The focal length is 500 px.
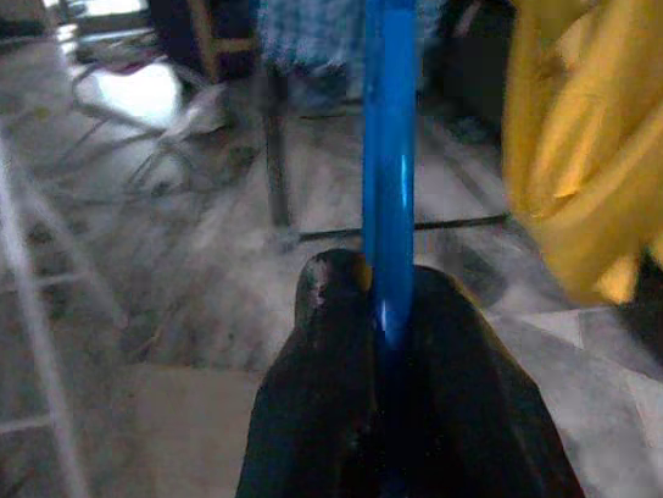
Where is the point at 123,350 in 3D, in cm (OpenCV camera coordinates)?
(-38.6, 19.0, 92.1)

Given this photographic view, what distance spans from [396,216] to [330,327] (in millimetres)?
20

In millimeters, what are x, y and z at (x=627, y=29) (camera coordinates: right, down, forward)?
(339, -251, 547)

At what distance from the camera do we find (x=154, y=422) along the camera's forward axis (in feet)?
2.690

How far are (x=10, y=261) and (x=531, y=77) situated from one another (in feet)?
2.484

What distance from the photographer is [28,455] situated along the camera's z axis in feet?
2.608

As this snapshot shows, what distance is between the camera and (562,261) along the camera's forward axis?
29.49 inches

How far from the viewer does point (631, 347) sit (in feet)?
2.917

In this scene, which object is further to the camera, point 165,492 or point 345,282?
point 165,492

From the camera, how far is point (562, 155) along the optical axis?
2.146 feet

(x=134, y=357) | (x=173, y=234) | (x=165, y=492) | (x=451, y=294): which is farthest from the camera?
(x=173, y=234)

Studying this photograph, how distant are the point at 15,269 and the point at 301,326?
26.07 inches

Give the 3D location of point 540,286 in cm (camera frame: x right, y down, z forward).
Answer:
(43.7, 7.8, 100.7)

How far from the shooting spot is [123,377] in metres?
0.881

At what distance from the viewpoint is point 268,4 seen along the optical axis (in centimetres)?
42.5

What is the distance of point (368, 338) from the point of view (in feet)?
0.221

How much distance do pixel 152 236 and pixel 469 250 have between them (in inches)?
29.03

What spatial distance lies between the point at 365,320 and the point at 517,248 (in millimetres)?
1111

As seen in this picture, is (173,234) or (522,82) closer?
(522,82)

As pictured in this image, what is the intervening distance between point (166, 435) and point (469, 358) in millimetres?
846

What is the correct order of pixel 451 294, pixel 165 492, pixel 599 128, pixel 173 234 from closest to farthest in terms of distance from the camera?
1. pixel 451 294
2. pixel 599 128
3. pixel 165 492
4. pixel 173 234

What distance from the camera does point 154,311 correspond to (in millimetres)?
990
